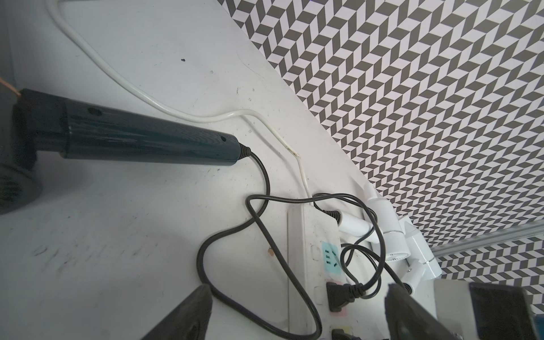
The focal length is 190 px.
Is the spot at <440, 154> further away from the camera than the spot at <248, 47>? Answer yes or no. Yes.
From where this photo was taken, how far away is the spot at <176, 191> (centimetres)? 17.6
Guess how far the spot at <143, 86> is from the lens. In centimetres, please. 19.9
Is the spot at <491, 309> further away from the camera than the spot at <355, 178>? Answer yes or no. No.
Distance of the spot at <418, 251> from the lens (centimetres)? 51.5
